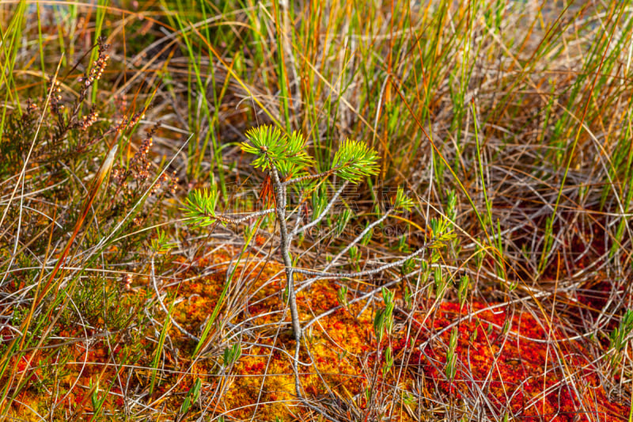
(1) The pine sapling trunk or the tiny green sprout at pixel x=452, y=355 bigger?
Solution: pine sapling trunk
(2) Report the depth value at the pine sapling trunk. Give it in centimeters.
Solution: 62.3
